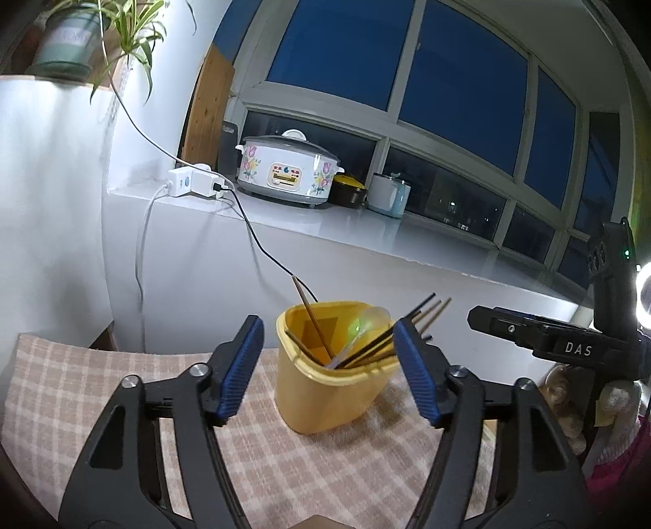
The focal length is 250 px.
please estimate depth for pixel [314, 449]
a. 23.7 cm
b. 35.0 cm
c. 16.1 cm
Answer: a. 23.7 cm
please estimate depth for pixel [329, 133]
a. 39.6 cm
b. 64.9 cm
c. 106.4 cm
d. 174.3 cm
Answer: c. 106.4 cm
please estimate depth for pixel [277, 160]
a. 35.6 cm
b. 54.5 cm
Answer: b. 54.5 cm
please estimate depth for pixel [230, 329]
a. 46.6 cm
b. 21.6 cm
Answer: a. 46.6 cm
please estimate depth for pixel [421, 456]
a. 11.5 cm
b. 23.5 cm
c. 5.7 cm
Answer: b. 23.5 cm
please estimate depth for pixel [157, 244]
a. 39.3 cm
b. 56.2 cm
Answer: a. 39.3 cm
